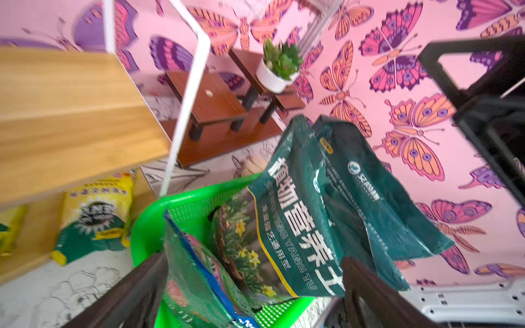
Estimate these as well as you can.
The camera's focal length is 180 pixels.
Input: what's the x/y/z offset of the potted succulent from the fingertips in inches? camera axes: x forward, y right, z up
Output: [11.5, 2.0, 9.1]
